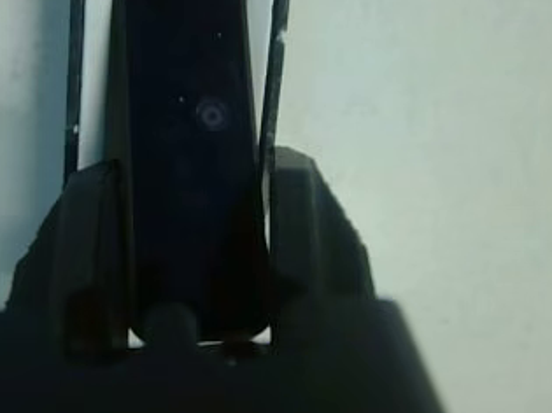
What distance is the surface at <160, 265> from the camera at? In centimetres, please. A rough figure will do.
approximately 9 cm

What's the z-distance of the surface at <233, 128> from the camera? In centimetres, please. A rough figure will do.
approximately 10 cm

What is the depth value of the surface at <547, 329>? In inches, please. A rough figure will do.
approximately 8 in

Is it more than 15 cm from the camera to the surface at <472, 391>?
yep

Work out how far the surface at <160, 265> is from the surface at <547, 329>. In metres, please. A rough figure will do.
approximately 0.17 m

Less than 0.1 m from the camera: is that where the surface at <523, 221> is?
nope

